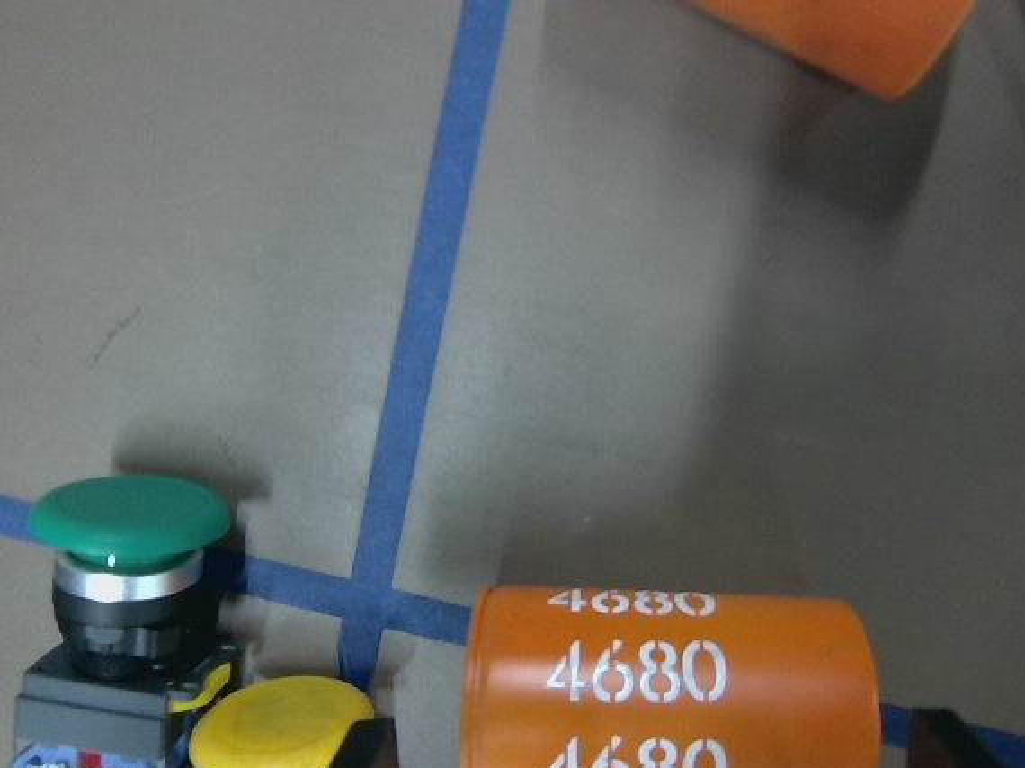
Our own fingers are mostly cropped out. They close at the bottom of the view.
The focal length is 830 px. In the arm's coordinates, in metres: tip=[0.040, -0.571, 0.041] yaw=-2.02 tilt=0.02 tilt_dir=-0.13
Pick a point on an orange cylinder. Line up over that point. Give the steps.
Orange cylinder: at (617, 702)
Going straight down, the gripper lands at: (645, 734)
Gap right in the picture ≈ -0.005 m
Gap up in the picture ≈ 0.008 m
Picture right, in the arm's axes = (cos(yaw), sin(yaw)) = (cos(-2.02), sin(-2.02)) = (-0.434, -0.901)
Picture up, in the arm's axes = (-sin(yaw), cos(yaw)) = (0.901, -0.434)
Move = gap right × picture right + gap up × picture up = -0.005 × (-0.434, -0.901) + 0.008 × (0.901, -0.434) = (0.009, 0.001) m
Goal = tip + move = (0.040, -0.571) + (0.009, 0.001) = (0.049, -0.570) m
Distance to move = √(0.009² + 0.001²) = 0.009 m
Lined up already (within 0.02 m)? 0.009 < 0.02, so yes
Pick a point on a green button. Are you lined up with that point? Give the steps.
Green button: at (121, 522)
Going straight down, the gripper lands at: (645, 734)
Gap right in the picture ≈ -0.105 m
Gap up in the picture ≈ 0.042 m
Picture right, in the arm's axes = (cos(yaw), sin(yaw)) = (cos(-2.02), sin(-2.02)) = (-0.434, -0.901)
Picture up, in the arm's axes = (-sin(yaw), cos(yaw)) = (0.901, -0.434)
Move = gap right × picture right + gap up × picture up = -0.105 × (-0.434, -0.901) + 0.042 × (0.901, -0.434) = (0.083, 0.076) m
Goal = tip + move = (0.040, -0.571) + (0.083, 0.076) = (0.123, -0.495) m
Distance to move = √(0.083² + 0.076²) = 0.113 m
Lined up (within 0.02 m)? 0.113 ≥ 0.02, so no
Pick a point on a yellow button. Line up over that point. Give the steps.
Yellow button: at (277, 732)
Going straight down, the gripper lands at: (645, 734)
Gap right in the picture ≈ -0.077 m
Gap up in the picture ≈ -0.005 m
Picture right, in the arm's axes = (cos(yaw), sin(yaw)) = (cos(-2.02), sin(-2.02)) = (-0.434, -0.901)
Picture up, in the arm's axes = (-sin(yaw), cos(yaw)) = (0.901, -0.434)
Move = gap right × picture right + gap up × picture up = -0.077 × (-0.434, -0.901) + (-0.005) × (0.901, -0.434) = (0.029, 0.072) m
Goal = tip + move = (0.040, -0.571) + (0.029, 0.072) = (0.069, -0.499) m
Distance to move = √(0.029² + 0.072²) = 0.078 m
Lined up already (within 0.02 m)? 0.078 ≥ 0.02, so no
